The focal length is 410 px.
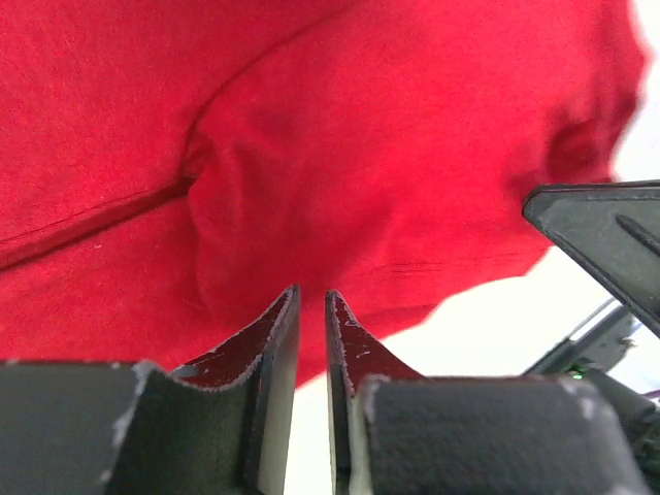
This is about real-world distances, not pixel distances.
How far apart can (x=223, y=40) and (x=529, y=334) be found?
11.71 inches

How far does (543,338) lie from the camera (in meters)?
0.327

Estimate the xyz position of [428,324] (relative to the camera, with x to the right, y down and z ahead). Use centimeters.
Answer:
(6.0, 4.4, 24.2)

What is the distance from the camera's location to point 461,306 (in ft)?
0.830

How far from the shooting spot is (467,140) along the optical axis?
18.8cm

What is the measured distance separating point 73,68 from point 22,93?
0.049ft

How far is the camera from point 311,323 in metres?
0.183

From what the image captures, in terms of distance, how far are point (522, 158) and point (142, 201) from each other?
18.1 cm

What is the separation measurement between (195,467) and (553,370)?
373 mm

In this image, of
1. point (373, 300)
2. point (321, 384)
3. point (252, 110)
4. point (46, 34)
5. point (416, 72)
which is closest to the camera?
point (46, 34)

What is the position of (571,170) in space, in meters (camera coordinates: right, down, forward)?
(0.137, -0.045, 0.226)

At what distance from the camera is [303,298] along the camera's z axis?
17.4 cm

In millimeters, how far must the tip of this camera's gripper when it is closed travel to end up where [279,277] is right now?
22

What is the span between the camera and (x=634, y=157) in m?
0.293

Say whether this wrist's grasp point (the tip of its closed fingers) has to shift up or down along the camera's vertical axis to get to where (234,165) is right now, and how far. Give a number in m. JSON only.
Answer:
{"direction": "up", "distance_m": 0.046}

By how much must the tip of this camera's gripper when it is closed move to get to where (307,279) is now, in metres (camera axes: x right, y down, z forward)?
(-0.003, -0.005, 0.022)

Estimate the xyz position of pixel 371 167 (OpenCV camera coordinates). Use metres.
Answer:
(0.018, -0.034, 0.168)

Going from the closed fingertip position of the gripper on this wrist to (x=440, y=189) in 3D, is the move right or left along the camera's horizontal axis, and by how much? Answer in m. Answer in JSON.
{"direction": "right", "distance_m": 0.059}

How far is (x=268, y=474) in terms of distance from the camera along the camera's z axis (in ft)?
0.274

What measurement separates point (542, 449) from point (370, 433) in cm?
1.3

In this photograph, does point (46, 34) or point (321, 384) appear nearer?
point (46, 34)

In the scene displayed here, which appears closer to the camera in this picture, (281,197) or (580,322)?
(281,197)

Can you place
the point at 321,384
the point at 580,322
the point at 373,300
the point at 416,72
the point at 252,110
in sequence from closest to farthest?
the point at 252,110, the point at 416,72, the point at 373,300, the point at 321,384, the point at 580,322

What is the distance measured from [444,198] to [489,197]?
0.091 feet

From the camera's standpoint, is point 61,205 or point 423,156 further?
point 423,156

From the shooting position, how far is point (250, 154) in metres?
0.138

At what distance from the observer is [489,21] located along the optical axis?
168mm
